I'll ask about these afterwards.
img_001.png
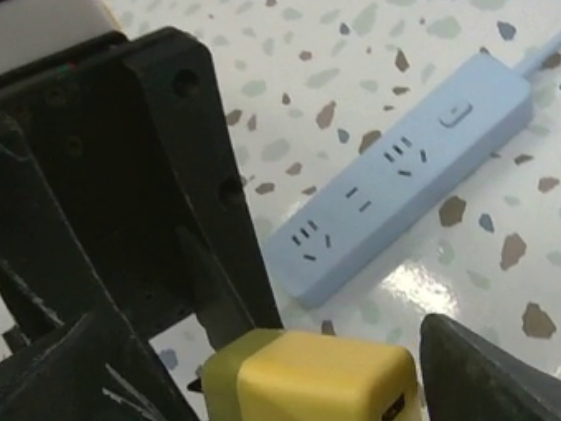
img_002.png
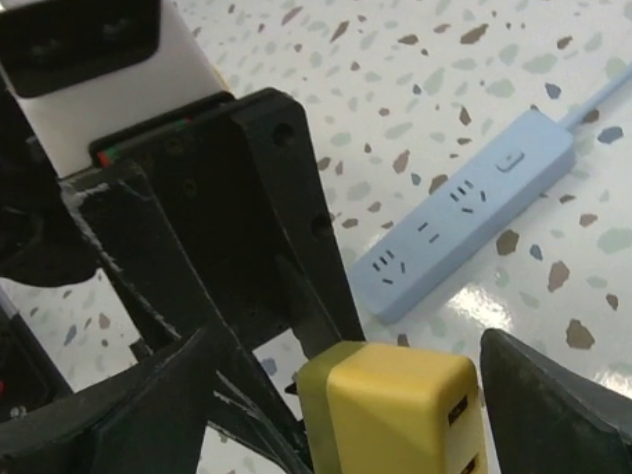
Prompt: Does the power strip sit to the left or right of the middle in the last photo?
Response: Right

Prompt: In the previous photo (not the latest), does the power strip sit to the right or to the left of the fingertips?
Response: Right

